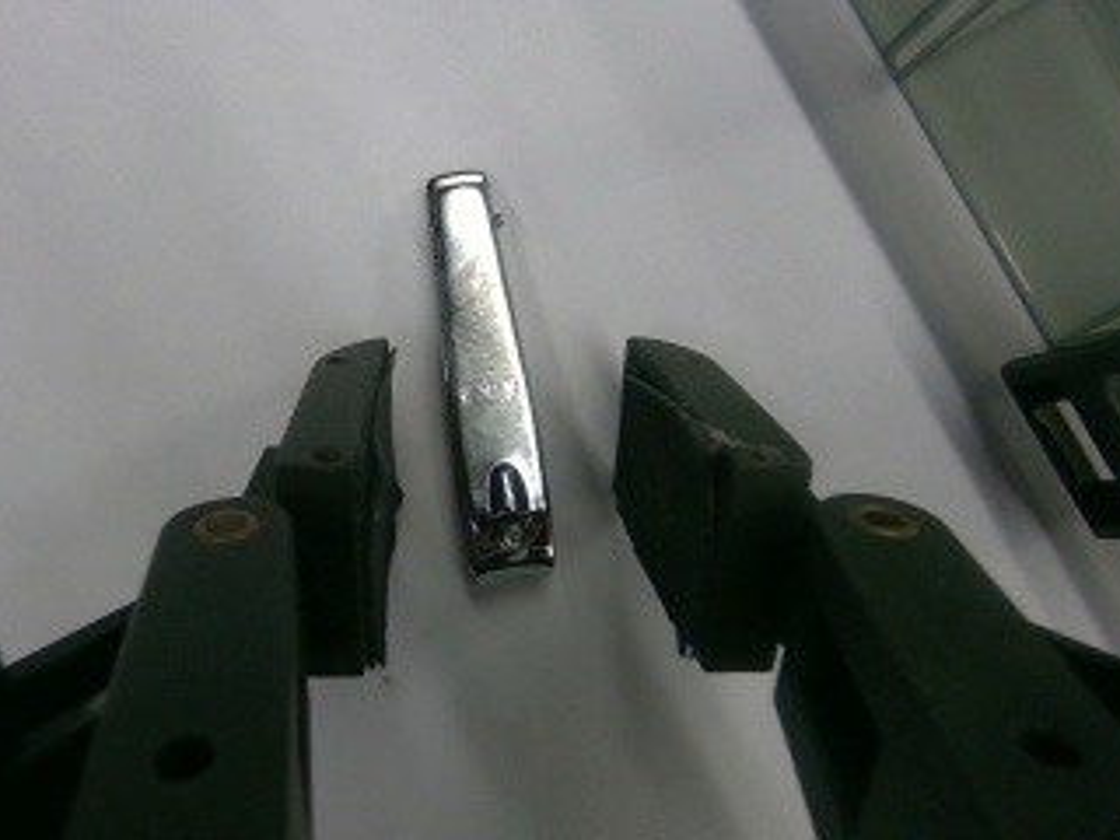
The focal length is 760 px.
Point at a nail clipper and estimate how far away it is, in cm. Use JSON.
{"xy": [491, 376], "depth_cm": 10.7}
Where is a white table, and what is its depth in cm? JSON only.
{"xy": [29, 211], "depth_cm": 11.2}
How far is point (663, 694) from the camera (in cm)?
10.9
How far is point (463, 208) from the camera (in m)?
0.109
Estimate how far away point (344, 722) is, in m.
0.109
